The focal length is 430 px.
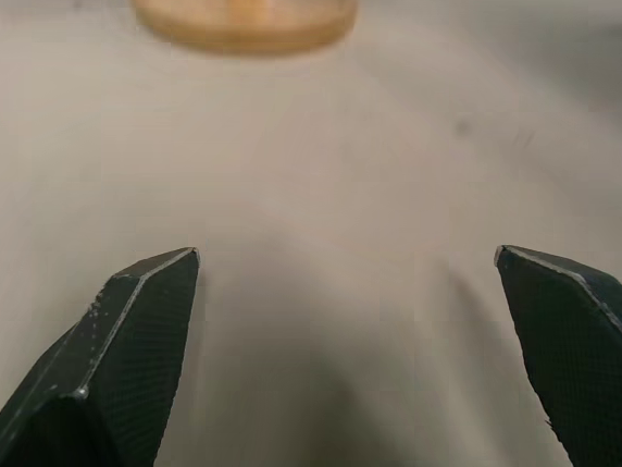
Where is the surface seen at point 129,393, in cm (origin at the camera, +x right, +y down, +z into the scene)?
(-2.8, 2.5, 6.6)

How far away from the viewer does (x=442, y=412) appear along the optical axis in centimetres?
9.6

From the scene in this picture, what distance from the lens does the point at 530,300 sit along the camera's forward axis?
8.7 centimetres

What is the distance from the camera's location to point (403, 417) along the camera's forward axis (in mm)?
99

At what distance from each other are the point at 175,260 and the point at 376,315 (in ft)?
0.18

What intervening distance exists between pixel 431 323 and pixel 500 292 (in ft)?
0.08

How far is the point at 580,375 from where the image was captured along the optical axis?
0.07 m

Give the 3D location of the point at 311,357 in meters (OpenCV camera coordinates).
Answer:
(0.000, 0.031, 0.106)

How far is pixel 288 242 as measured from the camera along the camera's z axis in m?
0.13

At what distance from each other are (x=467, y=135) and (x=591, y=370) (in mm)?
127

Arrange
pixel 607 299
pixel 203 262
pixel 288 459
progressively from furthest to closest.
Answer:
1. pixel 203 262
2. pixel 288 459
3. pixel 607 299

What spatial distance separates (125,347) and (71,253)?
0.213ft

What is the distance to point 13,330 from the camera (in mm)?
101

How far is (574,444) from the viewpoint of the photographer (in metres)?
0.07

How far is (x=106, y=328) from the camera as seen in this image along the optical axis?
0.06 m

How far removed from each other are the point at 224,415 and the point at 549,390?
0.214 ft

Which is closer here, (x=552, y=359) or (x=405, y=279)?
(x=552, y=359)

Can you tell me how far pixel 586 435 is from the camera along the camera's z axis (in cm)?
6.8

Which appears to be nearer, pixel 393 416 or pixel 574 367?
pixel 574 367

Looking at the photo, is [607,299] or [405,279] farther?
[405,279]

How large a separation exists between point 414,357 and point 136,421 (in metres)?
0.07

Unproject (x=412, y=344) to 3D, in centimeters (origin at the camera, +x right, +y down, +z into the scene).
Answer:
(2.6, 2.8, 10.8)

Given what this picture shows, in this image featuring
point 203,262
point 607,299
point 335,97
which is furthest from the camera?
point 335,97
